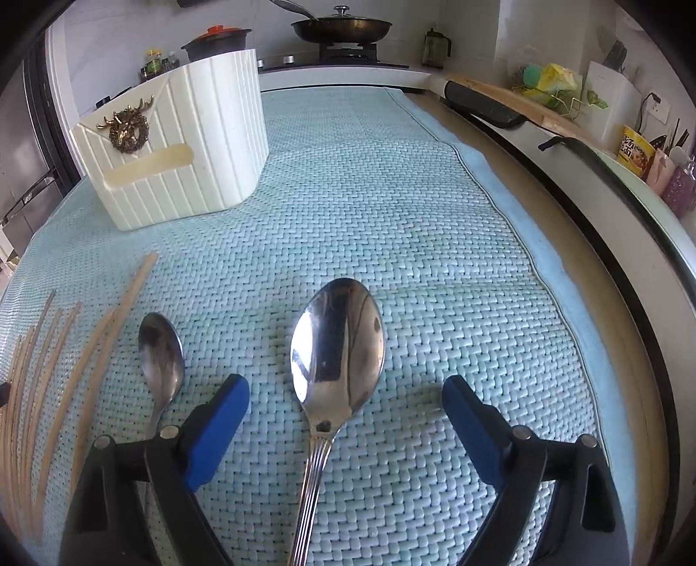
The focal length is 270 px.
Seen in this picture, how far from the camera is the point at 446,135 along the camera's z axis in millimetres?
304

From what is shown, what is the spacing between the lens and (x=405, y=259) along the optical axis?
16.3 centimetres

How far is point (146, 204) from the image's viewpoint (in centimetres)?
17.2

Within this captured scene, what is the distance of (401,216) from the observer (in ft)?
0.615

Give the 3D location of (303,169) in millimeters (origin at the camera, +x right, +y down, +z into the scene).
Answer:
(-38, -126, 231)

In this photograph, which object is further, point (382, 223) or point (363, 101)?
point (363, 101)

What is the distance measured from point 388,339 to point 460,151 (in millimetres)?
258

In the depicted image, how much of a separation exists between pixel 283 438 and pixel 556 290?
0.197 metres

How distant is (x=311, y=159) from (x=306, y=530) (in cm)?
28.8

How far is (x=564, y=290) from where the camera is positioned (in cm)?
14.8

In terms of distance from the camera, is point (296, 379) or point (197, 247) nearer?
point (296, 379)

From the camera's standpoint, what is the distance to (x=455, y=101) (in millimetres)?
381

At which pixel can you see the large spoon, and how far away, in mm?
(337, 348), 107 mm

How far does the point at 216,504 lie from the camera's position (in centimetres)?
8.3

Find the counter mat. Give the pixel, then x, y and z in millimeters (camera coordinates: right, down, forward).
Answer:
(413,209), at (54, -71, 193)

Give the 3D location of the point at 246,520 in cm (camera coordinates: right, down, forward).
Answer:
(-4.1, 9.4, 8.0)

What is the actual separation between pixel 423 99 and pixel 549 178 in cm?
38.8

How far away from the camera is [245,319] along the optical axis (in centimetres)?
13.7

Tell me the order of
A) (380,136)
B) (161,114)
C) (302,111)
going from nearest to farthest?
(161,114), (380,136), (302,111)
